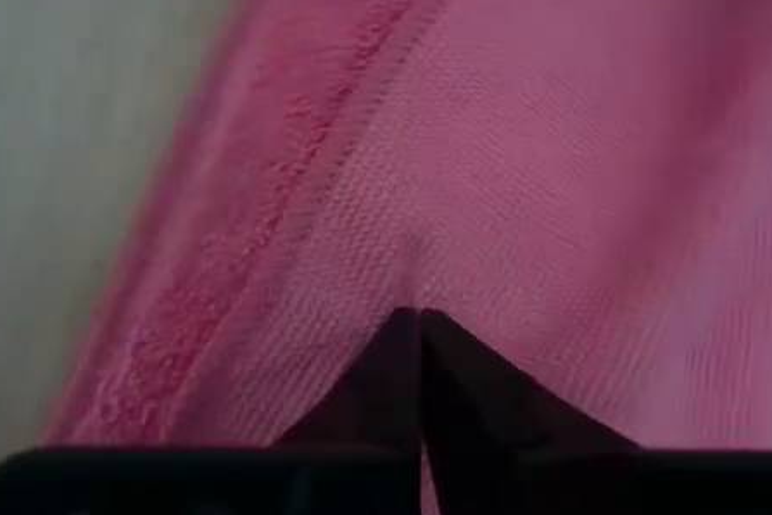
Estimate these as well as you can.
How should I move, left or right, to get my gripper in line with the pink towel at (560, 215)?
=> right
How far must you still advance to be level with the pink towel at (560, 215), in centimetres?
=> 1.3 centimetres
